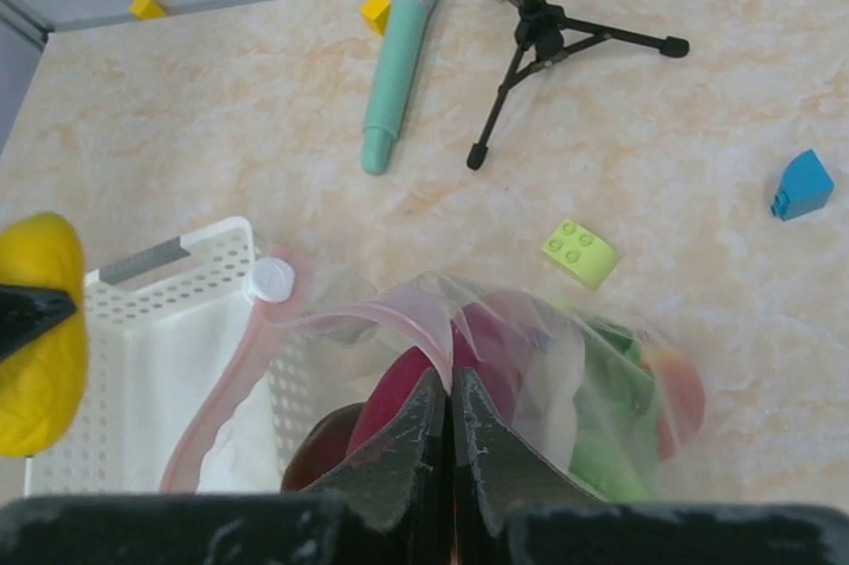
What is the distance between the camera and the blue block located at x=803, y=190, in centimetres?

The camera is separated from the blue block located at x=803, y=190 by 39.7 centimetres.

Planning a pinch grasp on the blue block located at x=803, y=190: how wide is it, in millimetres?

The estimated width of the blue block located at x=803, y=190 is 34 millimetres.

